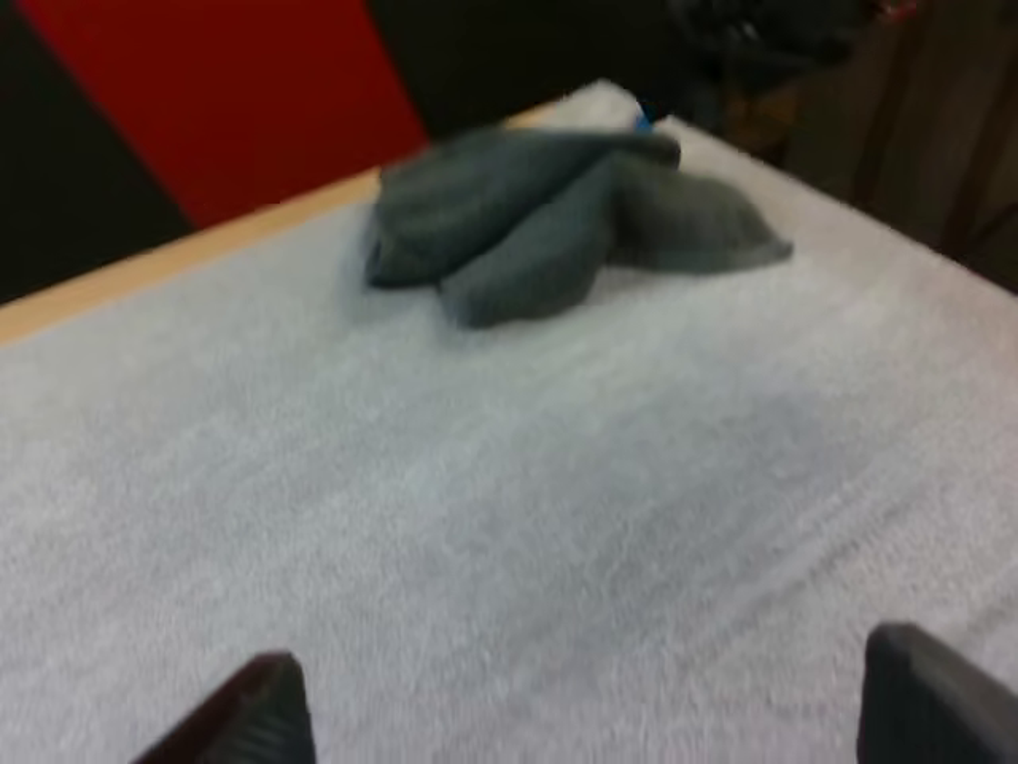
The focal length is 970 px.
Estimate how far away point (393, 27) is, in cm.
105.1
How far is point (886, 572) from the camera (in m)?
0.451
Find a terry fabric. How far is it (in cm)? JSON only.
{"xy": [621, 532], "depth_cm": 46.1}
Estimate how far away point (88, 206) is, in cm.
94.3
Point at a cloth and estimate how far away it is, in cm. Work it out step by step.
Location: (506, 218)
Endpoints: (375, 251), (721, 182)
Span in pixels = √((721 − 375)² + (251 − 182)²) = 353 px
Real span ≈ 22.9 cm
Distance = focal length × real span / span in pixels = 970 × 22.9 / 353 = 62.9 cm
